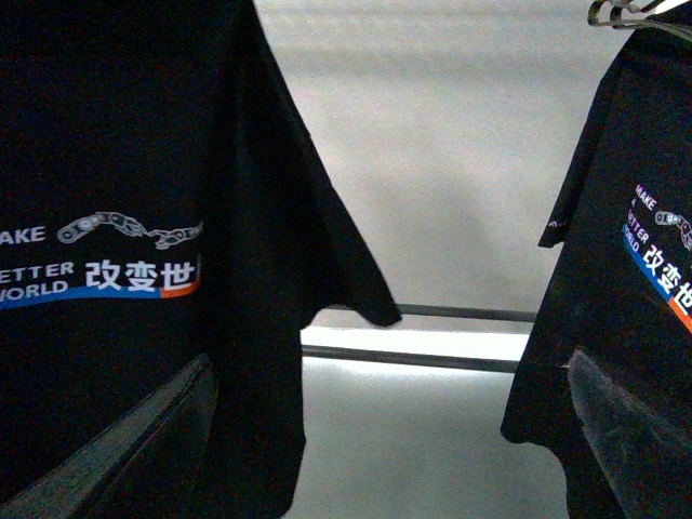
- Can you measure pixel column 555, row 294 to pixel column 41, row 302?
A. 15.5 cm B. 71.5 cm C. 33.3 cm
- B
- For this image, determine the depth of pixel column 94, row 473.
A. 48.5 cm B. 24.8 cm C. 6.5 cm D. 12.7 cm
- C
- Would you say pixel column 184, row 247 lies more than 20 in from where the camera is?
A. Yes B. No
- B
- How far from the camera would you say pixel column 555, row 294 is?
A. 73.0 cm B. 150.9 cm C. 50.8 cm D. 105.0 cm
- A
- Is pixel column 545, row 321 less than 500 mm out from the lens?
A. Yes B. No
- B
